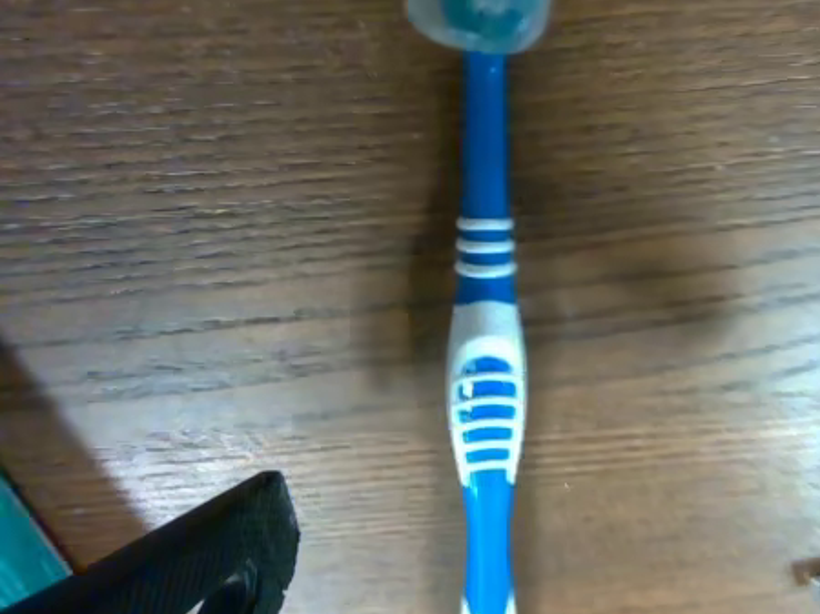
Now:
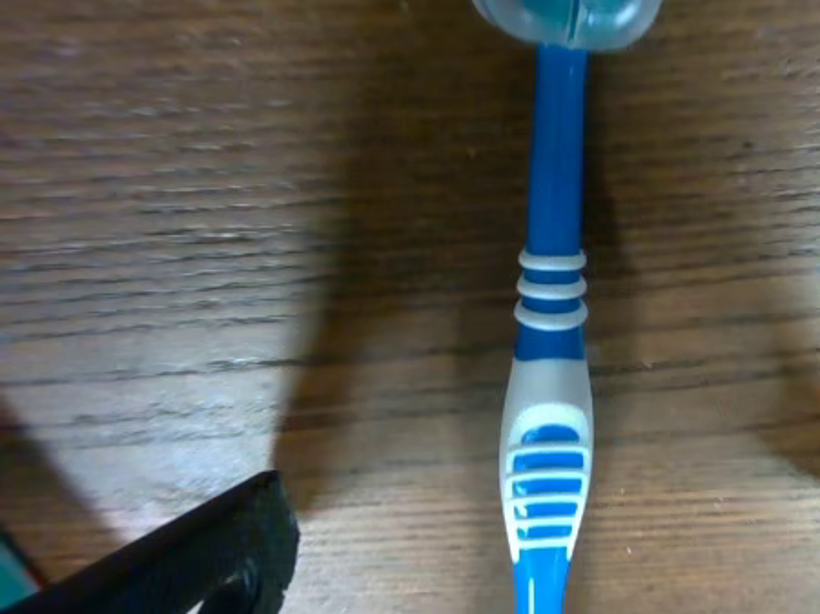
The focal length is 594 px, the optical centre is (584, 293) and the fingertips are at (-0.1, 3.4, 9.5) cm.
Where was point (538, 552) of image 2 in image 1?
[483, 474]
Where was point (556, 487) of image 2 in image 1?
[495, 413]
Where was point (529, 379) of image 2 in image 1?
[467, 320]
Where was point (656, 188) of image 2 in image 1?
[565, 167]
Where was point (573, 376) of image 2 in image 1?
[504, 317]
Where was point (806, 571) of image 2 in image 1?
[719, 500]
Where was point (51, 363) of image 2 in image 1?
[64, 325]
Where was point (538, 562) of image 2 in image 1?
[484, 483]
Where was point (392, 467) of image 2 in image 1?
[358, 412]
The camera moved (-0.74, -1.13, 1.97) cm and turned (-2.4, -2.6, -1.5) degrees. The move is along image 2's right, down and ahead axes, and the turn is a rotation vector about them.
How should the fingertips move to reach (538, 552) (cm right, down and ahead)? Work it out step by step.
Match in image 1: (483, 474)
Lens distortion: small
Corrected for the turn = (483, 474) rotated by (2.4, 2.6, 1.5) degrees = (507, 444)
Parallax in y = 444 − 552 = -108 px
Pixels from centre = 444 − 293 = 151 px
Depth = (focal length × move down − pixels from centre × move ahead) ÷ parallax = (594 × (-1.13) − 151 × 1.97) ÷ (-108) = (-671.22 − 297.47) ÷ (-108) = -968.69 ÷ (-108) = 9.0 cm
Right of the camera = (x − centre x) × depth ÷ focal length = (538 − 584) × 9.0 ÷ 594 = -0.7 cm
Down from the camera = (y − centre y) × depth ÷ focal length = (552 − 293) × 9.0 ÷ 594 = 3.9 cm
From the fingertips = (right, down, depth) − fingertips = (-0.7, 3.9, 9.0) − (-0.1, 3.4, 9.5) = (-0.6, 0.5, -0.5) cm
Between the fingers? yes
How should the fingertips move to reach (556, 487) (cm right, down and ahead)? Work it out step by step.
Match in image 1: (495, 413)
Lens distortion: small
Corrected for the turn = (495, 413) rotated by (2.4, 2.6, 1.5) degrees = (520, 385)
Parallax in y = 385 − 487 = -102 px
Pixels from centre = 385 − 293 = 92 px
Depth = (focal length × move down − pixels from centre × move ahead) ÷ parallax = (594 × (-1.13) − 92 × 1.97) ÷ (-102) = (-671.22 − 181.24) ÷ (-102) = -852.46 ÷ (-102) = 8.4 cm
Right of the camera = (x − centre x) × depth ÷ focal length = (556 − 584) × 8.4 ÷ 594 = -0.4 cm
Down from the camera = (y − centre y) × depth ÷ focal length = (487 − 293) × 8.4 ÷ 594 = 2.7 cm
From the fingertips = (right, down, depth) − fingertips = (-0.4, 2.7, 8.4) − (-0.1, 3.4, 9.5) = (-0.3, -0.7, -1.1) cm
Between the fingers? maybe
